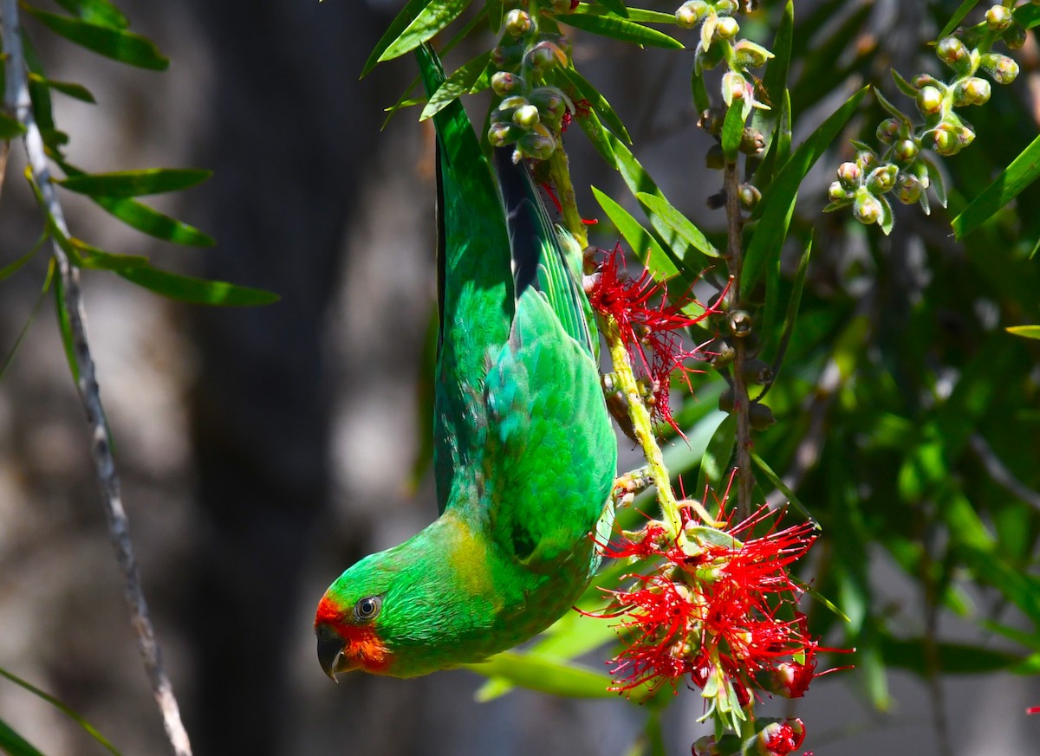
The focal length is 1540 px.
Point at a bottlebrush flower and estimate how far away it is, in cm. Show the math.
Position in the image: (714, 611)
Edges: (602, 549), (831, 649)
Span in pixels = sqrt((831 - 602)**2 + (649 - 549)**2) = 250 px
True span ~ 4.9 cm
Depth = focal length * true span / span in pixels = 1540 * 4.9 / 250 = 30.2 cm
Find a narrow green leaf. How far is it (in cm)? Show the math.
Position in the image: (787, 191)
Edges: (742, 285), (864, 87)
Span in pixels = sqrt((864 - 742)**2 + (285 - 87)**2) = 233 px
True span ~ 4.5 cm
Depth = focal length * true span / span in pixels = 1540 * 4.5 / 233 = 29.7 cm
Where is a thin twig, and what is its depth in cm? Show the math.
Position in the image: (738, 343)
Edges: (735, 106), (744, 514)
Span in pixels = sqrt((744 - 735)**2 + (514 - 106)**2) = 408 px
True span ~ 8.0 cm
Depth = focal length * true span / span in pixels = 1540 * 8.0 / 408 = 30.2 cm
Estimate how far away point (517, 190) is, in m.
0.395
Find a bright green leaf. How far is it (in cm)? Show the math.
Position in the image: (134, 181)
Edges: (57, 183), (211, 175)
Span in pixels = sqrt((211 - 57)**2 + (183 - 175)**2) = 154 px
True span ~ 3.5 cm
Depth = focal length * true span / span in pixels = 1540 * 3.5 / 154 = 35.0 cm
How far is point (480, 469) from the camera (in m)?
0.411
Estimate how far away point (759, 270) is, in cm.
30.7
